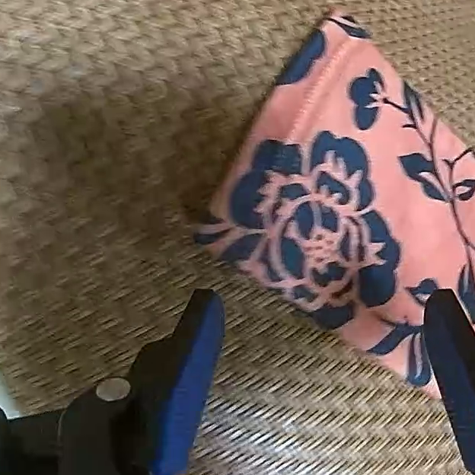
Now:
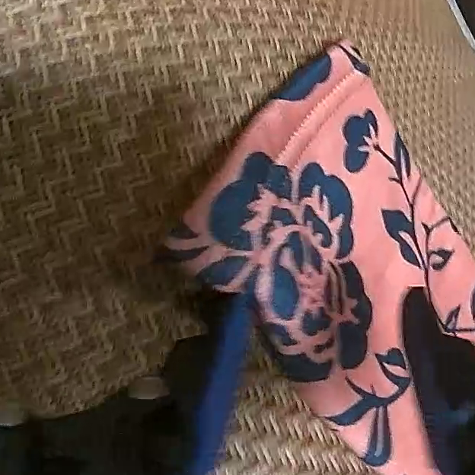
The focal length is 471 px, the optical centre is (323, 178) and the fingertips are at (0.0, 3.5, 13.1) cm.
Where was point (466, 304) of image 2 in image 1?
out of view
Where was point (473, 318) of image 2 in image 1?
out of view
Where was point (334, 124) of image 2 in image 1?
[339, 91]
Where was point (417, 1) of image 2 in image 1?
out of view
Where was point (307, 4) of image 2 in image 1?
out of view
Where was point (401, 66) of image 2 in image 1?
[417, 14]
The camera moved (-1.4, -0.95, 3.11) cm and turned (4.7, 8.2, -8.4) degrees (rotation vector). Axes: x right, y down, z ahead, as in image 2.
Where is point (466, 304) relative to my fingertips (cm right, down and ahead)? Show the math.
Match in image 1: out of view, so can't triangulate
Depth by eye ≈ 19.6 cm
Right of the camera ≈ 6.3 cm
Down from the camera ≈ 5.6 cm
Offset = (right, down, depth) − fingertips = (6.3, 5.6, 19.6) − (0.0, 3.5, 13.1) = (6.3, 2.1, 6.5) cm
Between the fingers? no
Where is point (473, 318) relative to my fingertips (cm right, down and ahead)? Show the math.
Match in image 1: out of view, so can't triangulate
Depth by eye ≈ 19.8 cm
Right of the camera ≈ 6.8 cm
Down from the camera ≈ 6.3 cm
Offset = (right, down, depth) − fingertips = (6.8, 6.3, 19.8) − (0.0, 3.5, 13.1) = (6.8, 2.8, 6.7) cm
Between the fingers? no
